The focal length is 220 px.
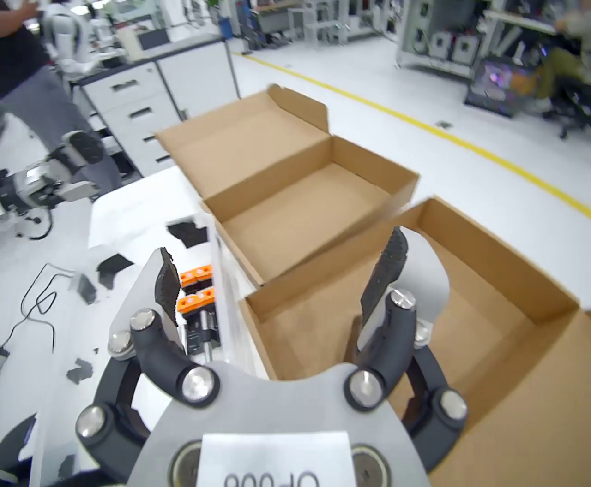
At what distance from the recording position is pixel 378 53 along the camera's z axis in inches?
128.65

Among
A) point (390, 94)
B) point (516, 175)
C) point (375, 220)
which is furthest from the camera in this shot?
point (390, 94)

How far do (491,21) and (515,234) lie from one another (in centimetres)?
223.7

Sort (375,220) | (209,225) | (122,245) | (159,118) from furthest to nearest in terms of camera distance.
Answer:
(159,118) > (122,245) > (375,220) > (209,225)

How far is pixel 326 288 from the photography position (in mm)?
324

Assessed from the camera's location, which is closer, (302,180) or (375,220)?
(375,220)

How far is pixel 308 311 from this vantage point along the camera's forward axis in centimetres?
30.8

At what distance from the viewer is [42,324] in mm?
1153

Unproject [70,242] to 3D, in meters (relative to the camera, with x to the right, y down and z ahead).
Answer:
(-1.559, 0.060, 1.546)

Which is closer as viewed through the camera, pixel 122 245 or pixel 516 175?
pixel 122 245

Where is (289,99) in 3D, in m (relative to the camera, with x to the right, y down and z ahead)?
(0.005, -0.331, 0.538)

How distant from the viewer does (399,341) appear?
0.069m

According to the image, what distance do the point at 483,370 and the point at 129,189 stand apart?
0.764 m

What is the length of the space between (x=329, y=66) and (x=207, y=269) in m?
3.797

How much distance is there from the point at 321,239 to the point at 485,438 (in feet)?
0.970

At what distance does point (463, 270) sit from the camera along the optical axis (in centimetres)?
31.0

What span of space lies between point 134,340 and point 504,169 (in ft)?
7.218

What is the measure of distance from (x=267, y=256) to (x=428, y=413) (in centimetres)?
32.7

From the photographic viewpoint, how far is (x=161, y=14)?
3808 millimetres

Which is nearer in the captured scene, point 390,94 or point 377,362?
point 377,362

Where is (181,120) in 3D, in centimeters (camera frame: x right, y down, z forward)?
(-56.2, -60.6, 116.6)

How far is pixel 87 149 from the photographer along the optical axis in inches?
14.23

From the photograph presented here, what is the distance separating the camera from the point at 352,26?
3.735 m
